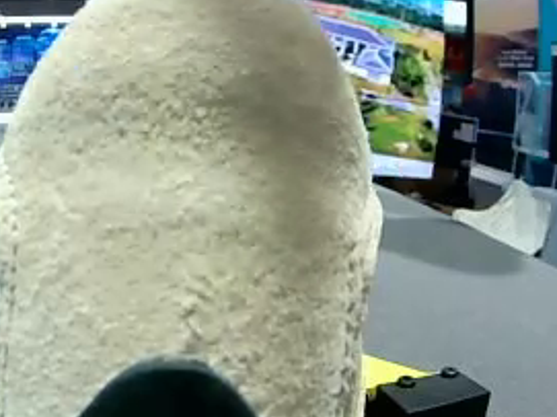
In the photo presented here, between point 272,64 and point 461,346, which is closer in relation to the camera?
point 272,64

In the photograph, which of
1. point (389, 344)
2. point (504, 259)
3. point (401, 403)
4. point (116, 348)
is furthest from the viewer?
point (504, 259)

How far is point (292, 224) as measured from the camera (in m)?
0.071

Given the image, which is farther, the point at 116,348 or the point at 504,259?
the point at 504,259

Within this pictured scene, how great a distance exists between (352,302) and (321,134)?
0.099ft

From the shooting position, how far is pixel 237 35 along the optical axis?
72mm

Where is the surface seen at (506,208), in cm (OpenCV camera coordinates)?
(118.9, 0.9, 202.8)

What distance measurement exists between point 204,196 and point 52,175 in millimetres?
25

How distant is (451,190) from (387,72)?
199.0 cm

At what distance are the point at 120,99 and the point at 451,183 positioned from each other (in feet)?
15.157

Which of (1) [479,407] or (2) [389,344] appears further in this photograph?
(2) [389,344]

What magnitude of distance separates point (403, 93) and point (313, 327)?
297.7cm

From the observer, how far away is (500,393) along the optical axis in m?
0.165

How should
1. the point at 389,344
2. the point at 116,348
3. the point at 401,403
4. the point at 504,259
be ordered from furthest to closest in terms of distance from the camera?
the point at 504,259 > the point at 389,344 > the point at 401,403 > the point at 116,348

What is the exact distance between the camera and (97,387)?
0.187 ft

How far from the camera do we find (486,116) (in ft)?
15.826

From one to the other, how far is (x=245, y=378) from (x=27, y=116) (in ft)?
0.186

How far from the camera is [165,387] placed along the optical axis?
56mm

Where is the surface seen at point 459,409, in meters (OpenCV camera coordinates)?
(0.039, 0.041, 0.078)

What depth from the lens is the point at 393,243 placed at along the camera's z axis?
0.367 metres

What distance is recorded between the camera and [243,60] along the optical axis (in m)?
0.071

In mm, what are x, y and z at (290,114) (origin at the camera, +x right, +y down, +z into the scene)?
(2, -16, 74)

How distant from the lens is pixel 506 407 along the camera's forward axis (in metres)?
0.154
